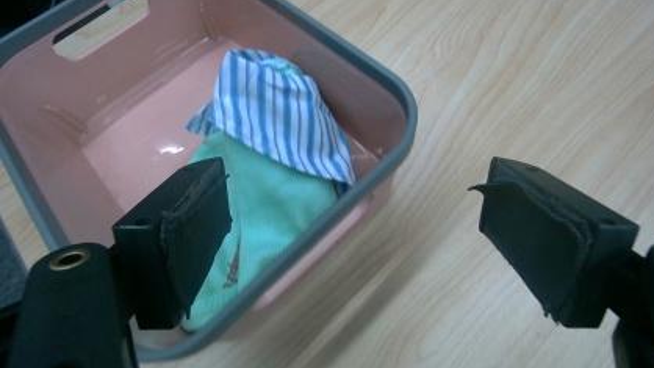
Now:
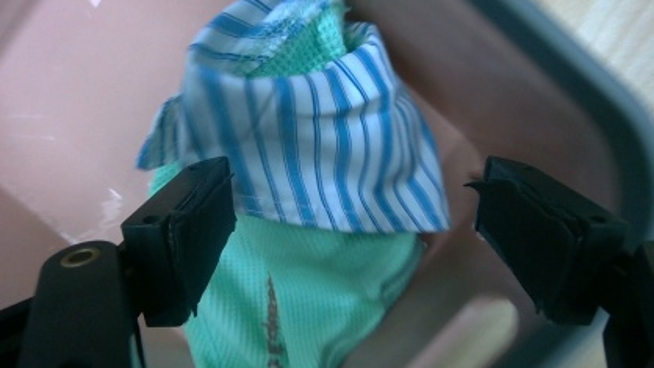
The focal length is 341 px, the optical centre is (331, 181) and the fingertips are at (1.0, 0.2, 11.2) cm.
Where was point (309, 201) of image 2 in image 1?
[268, 141]
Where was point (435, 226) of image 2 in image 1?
[343, 179]
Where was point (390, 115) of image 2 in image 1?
[313, 106]
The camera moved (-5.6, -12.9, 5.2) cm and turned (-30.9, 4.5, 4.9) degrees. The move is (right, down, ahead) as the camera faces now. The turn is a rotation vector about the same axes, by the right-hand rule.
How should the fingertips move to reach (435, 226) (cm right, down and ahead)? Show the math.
Match in image 1: (343, 179)
Lens distortion: small
Without the rotation = (343, 179) rotated by (30.9, -4.5, -4.9) degrees = (306, -26)
Disparity in y = -26 - 226 = -252 px
Pixels from centre = -26 - 181 = -207 px
Depth = (focal length * move down - pixels from centre * move ahead) / disparity = (341 * (-12.9) - (-207) * 5.2) / (-252) = (-4398.9 - (-1076.4)) / (-252) = -3322.5 / (-252) = 13.2 cm
Right of the camera = (x - centre x) * depth / focal length = (435 - 331) * 13.2 / 341 = 4.0 cm
Down from the camera = (y - centre y) * depth / focal length = (226 - 181) * 13.2 / 341 = 1.7 cm
Offset = (right, down, depth) - fingertips = (4.0, 1.7, 13.2) - (1.0, 0.2, 11.2) = (3.0, 1.5, 2.0) cm
Between the fingers? no
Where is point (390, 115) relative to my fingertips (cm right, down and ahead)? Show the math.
Match in image 1: (313, 106)
Lens distortion: small
Without the rotation = (313, 106) rotated by (30.9, -4.5, -4.9) degrees = (256, -138)
Disparity in y = -138 - 115 = -253 px
Pixels from centre = -138 - 181 = -319 px
Depth = (focal length * move down - pixels from centre * move ahead) / disparity = (341 * (-12.9) - (-319) * 5.2) / (-253) = (-4398.9 - (-1658.8)) / (-253) = -2740.1 / (-253) = 10.8 cm
Right of the camera = (x - centre x) * depth / focal length = (390 - 331) * 10.8 / 341 = 1.9 cm
Down from the camera = (y - centre y) * depth / focal length = (115 - 181) * 10.8 / 341 = -2.1 cm
Offset = (right, down, depth) - fingertips = (1.9, -2.1, 10.8) - (1.0, 0.2, 11.2) = (0.9, -2.3, -0.4) cm
Between the fingers? no
